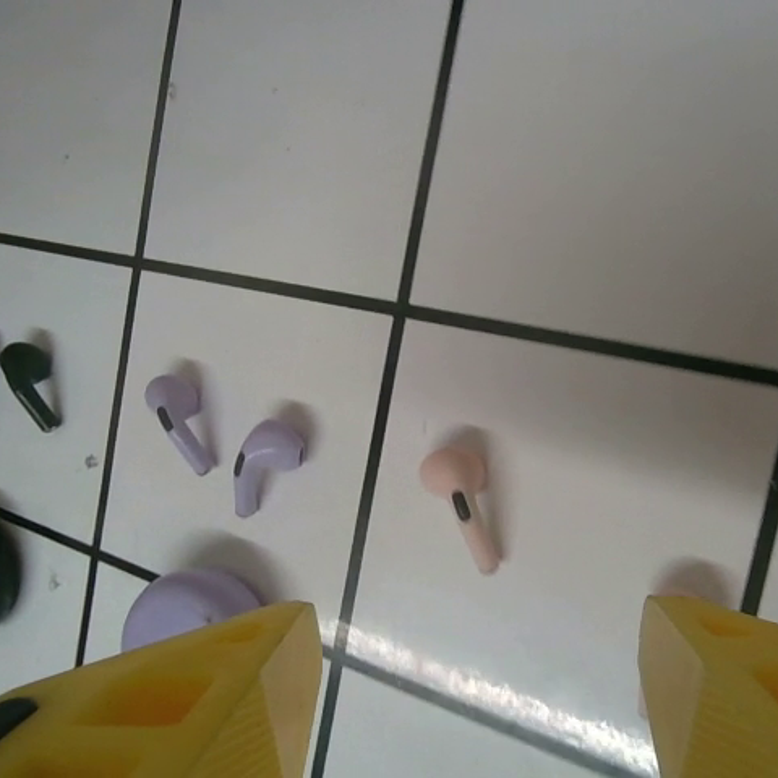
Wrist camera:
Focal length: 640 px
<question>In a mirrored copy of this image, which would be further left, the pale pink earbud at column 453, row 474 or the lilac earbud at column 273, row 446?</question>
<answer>the pale pink earbud</answer>
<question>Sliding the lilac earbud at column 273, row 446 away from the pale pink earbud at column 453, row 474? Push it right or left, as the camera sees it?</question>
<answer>left</answer>
